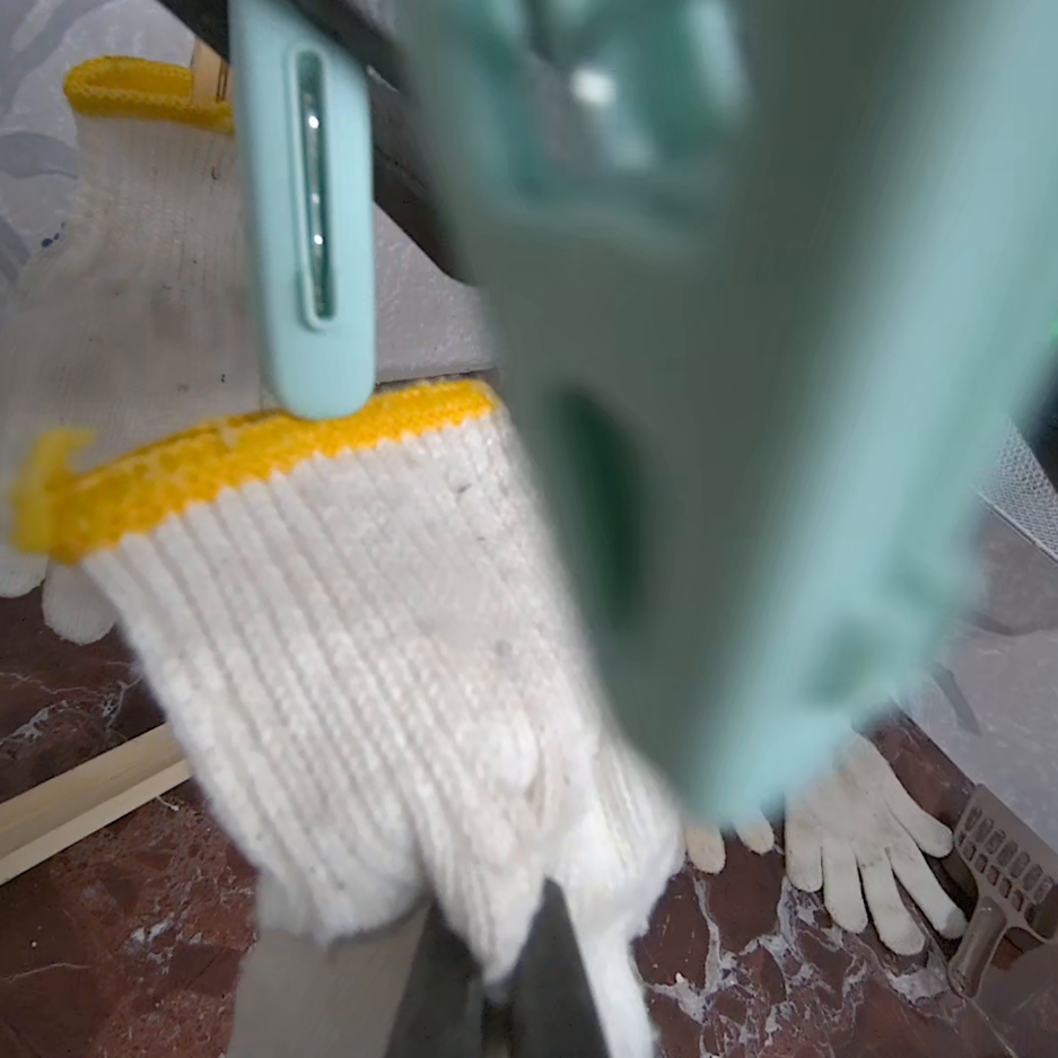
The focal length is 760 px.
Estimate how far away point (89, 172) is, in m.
0.15
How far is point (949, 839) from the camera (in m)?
0.59
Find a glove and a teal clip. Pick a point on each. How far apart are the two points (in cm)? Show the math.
Glove: pixel (857, 824), depth ≈ 57.3 cm
Teal clip: pixel (299, 81), depth ≈ 8.1 cm
Difference in the image plane ≈ 40.0 cm
Depth difference = 57.3 − 8.1 = 49.2 cm
Distance = √(difference in the image plane² + depth difference²) = √(40.0² + 49.2²) = 63.4 cm
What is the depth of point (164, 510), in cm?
8.8
